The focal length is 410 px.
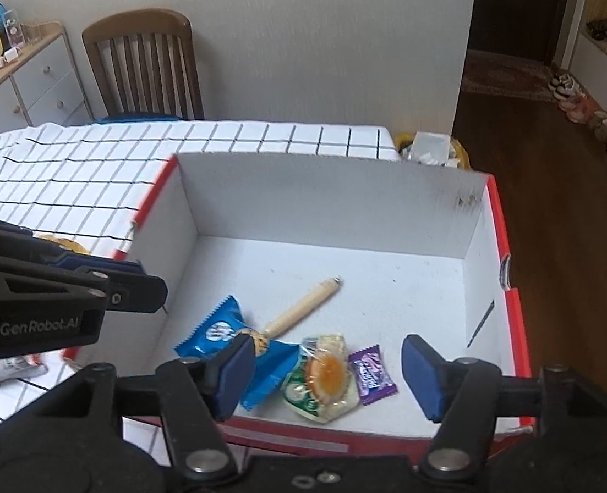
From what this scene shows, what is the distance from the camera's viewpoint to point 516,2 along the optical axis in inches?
79.06

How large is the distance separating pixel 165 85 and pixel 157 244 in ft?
3.209

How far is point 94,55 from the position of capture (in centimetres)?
106.6

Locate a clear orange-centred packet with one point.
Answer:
(325, 376)

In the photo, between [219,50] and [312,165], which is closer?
[312,165]

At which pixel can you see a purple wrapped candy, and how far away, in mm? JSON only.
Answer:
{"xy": [372, 375], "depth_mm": 290}

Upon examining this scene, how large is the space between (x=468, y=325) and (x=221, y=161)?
0.802 ft

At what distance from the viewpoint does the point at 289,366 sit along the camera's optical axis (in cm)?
28.3

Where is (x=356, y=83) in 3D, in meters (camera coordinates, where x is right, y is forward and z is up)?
(0.150, 1.129, 0.480)

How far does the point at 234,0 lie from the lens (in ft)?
3.178

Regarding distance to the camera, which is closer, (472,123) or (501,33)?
(472,123)

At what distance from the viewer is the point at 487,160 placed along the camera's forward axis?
1.621m

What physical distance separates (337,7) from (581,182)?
1.316m

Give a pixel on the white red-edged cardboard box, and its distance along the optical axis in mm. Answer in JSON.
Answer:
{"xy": [317, 203], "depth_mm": 350}

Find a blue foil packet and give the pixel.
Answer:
(223, 332)

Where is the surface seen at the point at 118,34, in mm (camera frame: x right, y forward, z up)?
(-560, 1012, 627)

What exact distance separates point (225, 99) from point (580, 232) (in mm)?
1366

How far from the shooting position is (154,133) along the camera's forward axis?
546mm

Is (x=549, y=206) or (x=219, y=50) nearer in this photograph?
(x=219, y=50)

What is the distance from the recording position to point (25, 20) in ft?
3.226

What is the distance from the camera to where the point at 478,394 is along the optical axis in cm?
7.6
